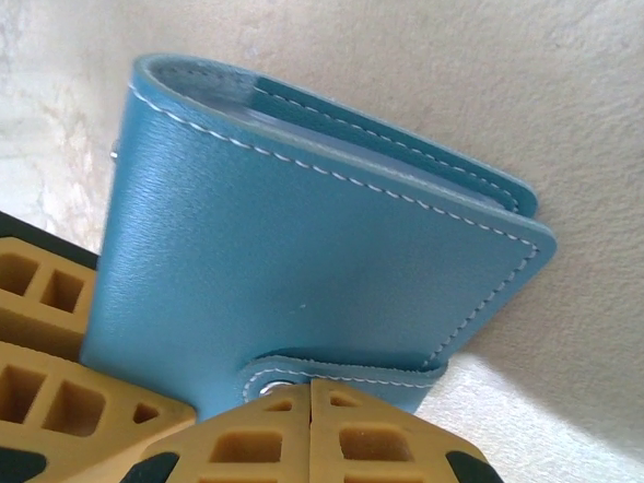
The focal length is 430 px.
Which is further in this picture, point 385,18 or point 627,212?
point 385,18

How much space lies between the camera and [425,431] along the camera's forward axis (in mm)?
70

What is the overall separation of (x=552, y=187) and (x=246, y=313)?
62 millimetres

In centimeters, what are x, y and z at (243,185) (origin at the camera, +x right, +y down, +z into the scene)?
(-1.1, -0.8, 6.2)

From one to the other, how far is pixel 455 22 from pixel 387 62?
0.017 m

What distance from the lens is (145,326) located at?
0.082m

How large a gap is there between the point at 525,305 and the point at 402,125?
1.87 inches

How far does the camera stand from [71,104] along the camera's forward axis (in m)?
0.211

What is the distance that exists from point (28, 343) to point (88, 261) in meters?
0.025

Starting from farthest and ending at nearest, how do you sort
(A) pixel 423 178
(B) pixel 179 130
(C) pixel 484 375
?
(C) pixel 484 375, (A) pixel 423 178, (B) pixel 179 130

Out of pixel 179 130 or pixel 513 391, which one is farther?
pixel 513 391

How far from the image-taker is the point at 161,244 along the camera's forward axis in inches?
2.70

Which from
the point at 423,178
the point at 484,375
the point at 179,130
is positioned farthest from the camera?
the point at 484,375

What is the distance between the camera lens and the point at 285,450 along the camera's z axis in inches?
2.53

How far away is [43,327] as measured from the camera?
9.3 centimetres

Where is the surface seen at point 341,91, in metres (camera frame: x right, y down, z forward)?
(0.005, -0.037, 0.108)

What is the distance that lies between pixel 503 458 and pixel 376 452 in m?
0.047

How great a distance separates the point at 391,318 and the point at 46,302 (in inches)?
3.16

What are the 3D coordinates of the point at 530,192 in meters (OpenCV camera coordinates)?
(0.039, -0.009, 0.082)

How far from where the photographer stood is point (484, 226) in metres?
0.071

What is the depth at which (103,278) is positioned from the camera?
76 millimetres

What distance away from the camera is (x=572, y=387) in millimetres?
89

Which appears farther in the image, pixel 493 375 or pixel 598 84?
pixel 493 375
